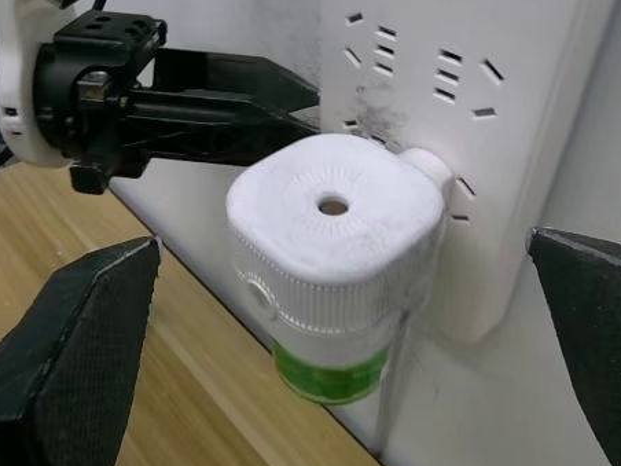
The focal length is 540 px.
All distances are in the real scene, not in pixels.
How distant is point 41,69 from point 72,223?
14.19 inches

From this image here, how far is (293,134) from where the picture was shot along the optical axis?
195 mm

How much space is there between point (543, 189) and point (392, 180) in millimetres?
47

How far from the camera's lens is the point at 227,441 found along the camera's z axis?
0.363m

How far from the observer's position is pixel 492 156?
6.07 inches

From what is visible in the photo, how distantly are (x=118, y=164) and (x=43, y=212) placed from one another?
0.378 meters

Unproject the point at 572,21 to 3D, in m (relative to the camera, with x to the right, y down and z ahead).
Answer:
(0.062, -0.050, 0.123)

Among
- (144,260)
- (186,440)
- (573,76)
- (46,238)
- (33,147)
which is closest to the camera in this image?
(144,260)

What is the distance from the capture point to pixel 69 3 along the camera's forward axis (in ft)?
0.595

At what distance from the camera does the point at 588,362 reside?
3.39 inches

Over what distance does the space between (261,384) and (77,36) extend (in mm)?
278

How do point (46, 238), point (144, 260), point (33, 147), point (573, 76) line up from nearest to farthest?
point (144, 260) → point (573, 76) → point (33, 147) → point (46, 238)

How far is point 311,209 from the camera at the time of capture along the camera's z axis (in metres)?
0.142

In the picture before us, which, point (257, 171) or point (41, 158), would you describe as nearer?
point (257, 171)

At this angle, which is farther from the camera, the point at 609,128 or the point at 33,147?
the point at 33,147

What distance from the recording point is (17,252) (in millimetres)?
487

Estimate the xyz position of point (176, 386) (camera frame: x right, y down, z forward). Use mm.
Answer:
(-96, 110, 391)

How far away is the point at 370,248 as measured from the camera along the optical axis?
0.434 ft

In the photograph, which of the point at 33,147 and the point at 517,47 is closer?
the point at 517,47

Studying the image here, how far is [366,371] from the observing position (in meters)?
0.165

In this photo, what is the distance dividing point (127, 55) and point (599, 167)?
163 mm

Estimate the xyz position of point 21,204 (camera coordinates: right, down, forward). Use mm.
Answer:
(-296, -29, 541)

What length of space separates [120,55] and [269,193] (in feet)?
0.304
